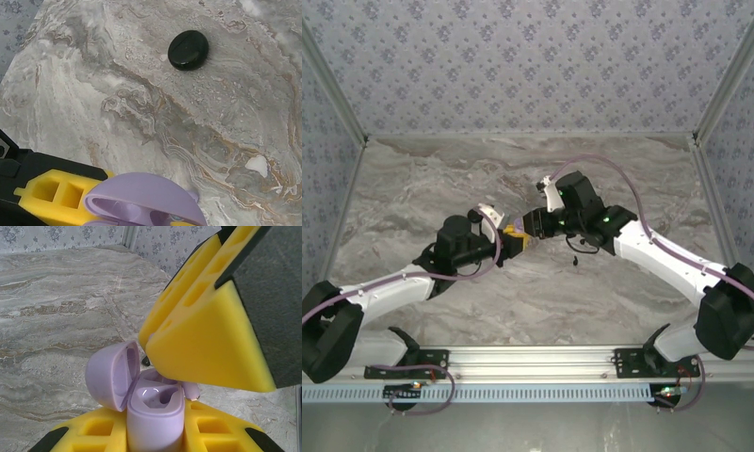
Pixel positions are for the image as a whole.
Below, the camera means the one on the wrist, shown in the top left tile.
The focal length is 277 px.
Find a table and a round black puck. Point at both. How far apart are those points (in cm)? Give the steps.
Table: pixel (283, 90), depth ≈ 26.7 cm
Round black puck: pixel (187, 50), depth ≈ 31.6 cm
Gap in the image plane ≈ 10.0 cm
Depth gap = 31.6 - 26.7 = 4.9 cm
Total distance = sqrt(gap in the image plane^2 + depth gap^2) = sqrt(10.0^2 + 4.9^2) = 11.1 cm
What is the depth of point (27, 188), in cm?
11.8
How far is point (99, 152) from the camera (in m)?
0.373
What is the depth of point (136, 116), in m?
0.356
